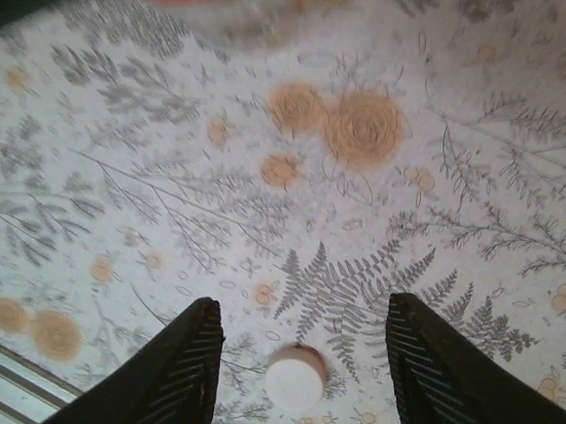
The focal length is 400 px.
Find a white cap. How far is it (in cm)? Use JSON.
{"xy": [296, 377], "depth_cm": 26.3}
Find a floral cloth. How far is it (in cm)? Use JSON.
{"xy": [426, 148], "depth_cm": 22.9}
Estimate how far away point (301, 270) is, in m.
0.253
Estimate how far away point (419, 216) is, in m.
0.236
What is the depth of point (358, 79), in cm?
22.9
